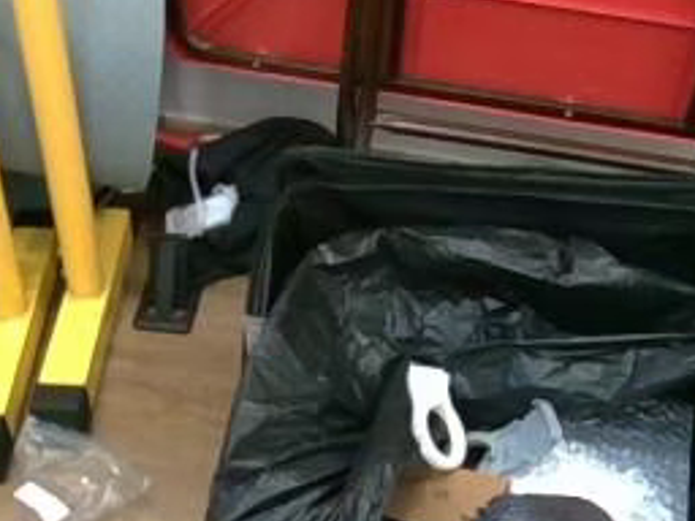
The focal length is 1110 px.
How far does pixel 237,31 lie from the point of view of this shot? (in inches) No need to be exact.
Its depth is about 47 in.
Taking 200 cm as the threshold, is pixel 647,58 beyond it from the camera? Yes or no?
no
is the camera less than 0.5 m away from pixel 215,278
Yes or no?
no
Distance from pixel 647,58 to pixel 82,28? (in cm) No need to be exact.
~55 cm
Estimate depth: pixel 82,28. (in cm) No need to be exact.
About 103 cm.
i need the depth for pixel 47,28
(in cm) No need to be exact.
That's 96 cm.
